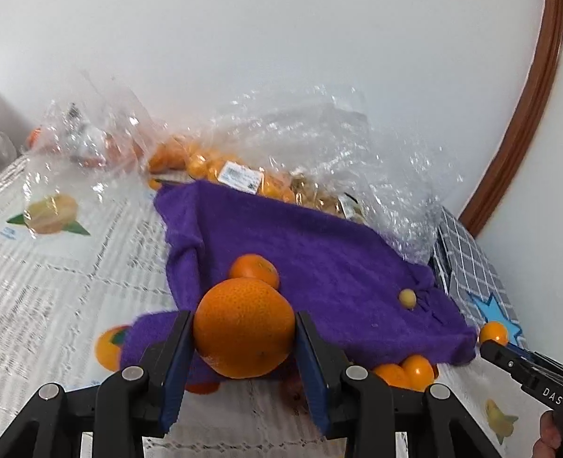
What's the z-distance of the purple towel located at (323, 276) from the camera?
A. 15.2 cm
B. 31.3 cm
B.

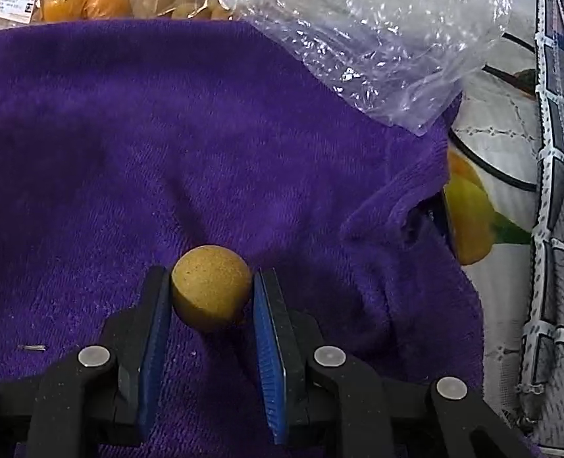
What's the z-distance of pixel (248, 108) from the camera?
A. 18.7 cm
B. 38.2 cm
A.

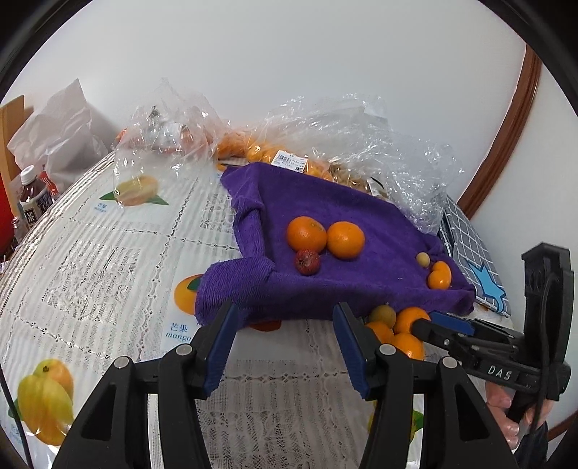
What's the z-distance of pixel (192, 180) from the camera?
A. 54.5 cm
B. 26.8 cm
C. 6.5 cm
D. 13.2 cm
B.

